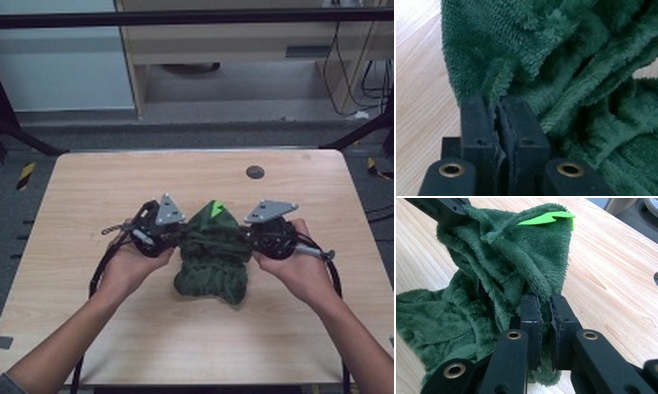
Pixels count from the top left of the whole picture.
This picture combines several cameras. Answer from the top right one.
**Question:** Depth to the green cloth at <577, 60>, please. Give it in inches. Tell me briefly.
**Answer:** About 5.5 inches from the camera.

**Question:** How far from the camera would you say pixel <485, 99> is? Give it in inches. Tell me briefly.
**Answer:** The depth is 4.2 inches.

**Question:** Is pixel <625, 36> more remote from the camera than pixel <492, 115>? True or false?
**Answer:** true

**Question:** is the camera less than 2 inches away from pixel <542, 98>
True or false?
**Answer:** false

